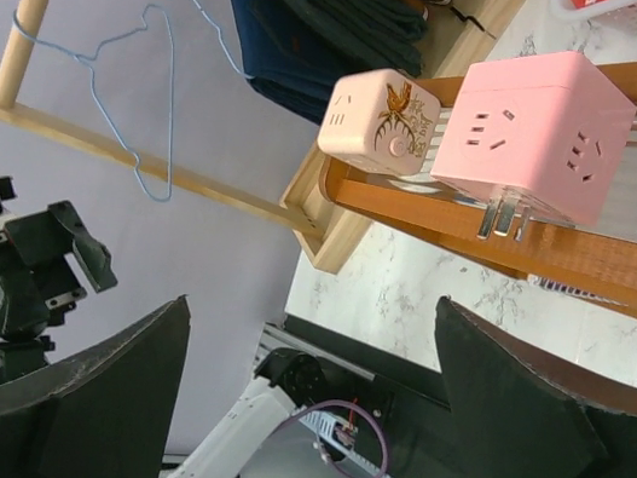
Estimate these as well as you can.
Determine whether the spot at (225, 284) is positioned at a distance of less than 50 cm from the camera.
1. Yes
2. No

2. No

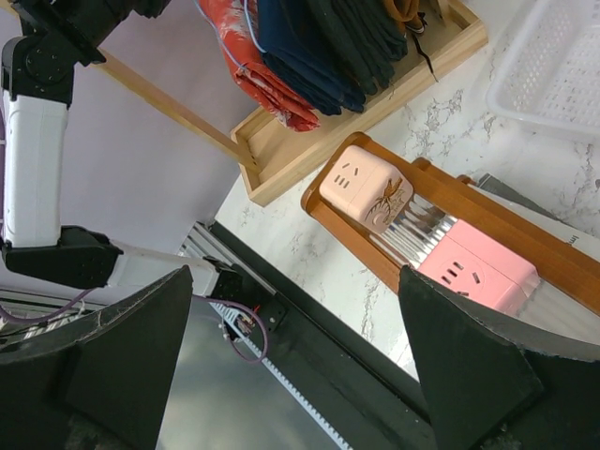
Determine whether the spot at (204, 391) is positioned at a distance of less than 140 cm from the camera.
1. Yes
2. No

1. Yes

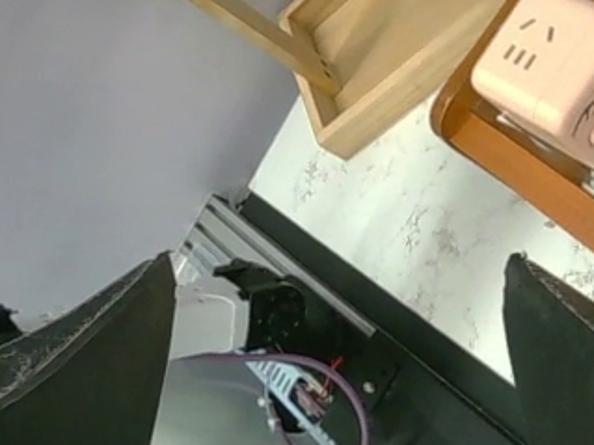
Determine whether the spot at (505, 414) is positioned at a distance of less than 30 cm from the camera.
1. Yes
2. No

2. No

